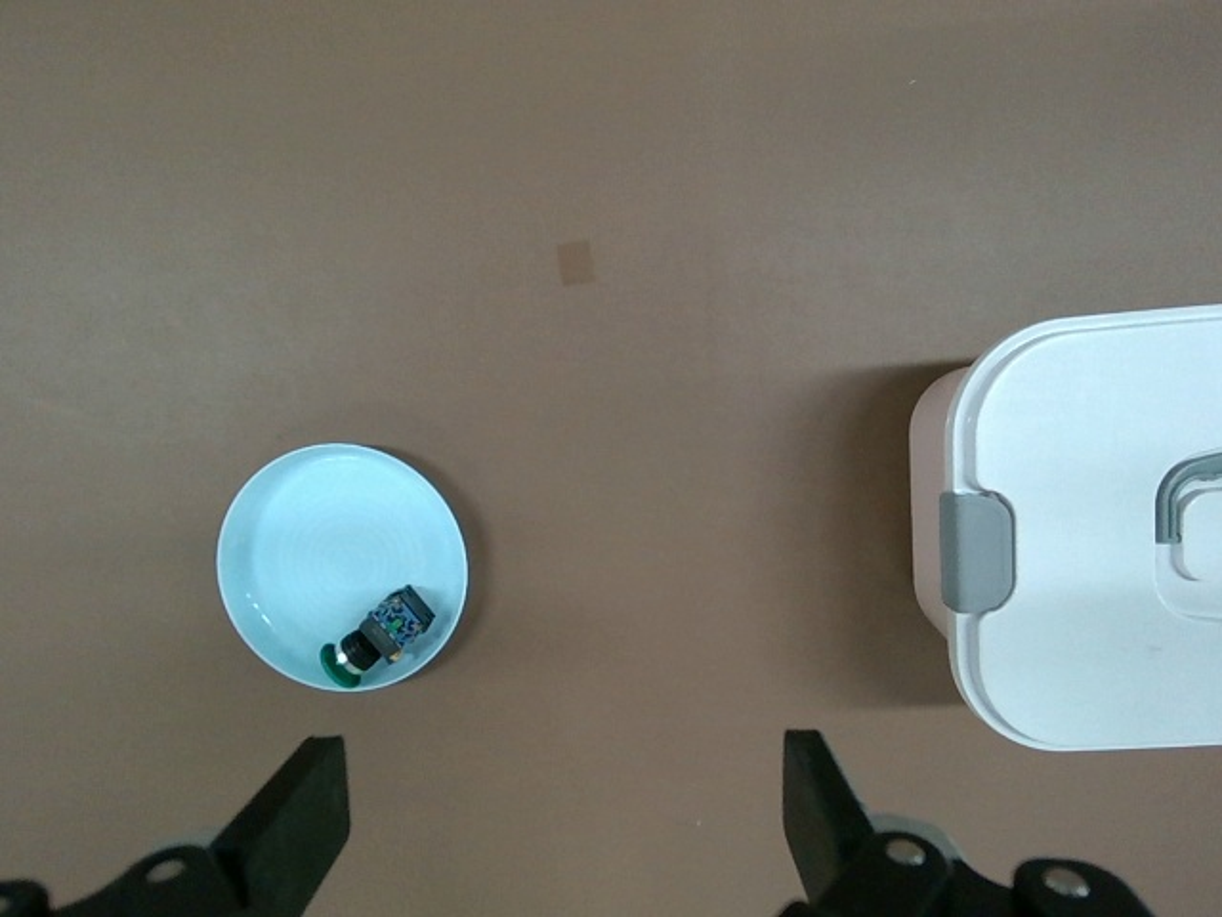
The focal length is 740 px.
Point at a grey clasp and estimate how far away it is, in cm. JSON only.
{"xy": [974, 553], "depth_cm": 39.3}
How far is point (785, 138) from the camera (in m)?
0.51
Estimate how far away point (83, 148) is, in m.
0.53
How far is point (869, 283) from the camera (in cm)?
52.3
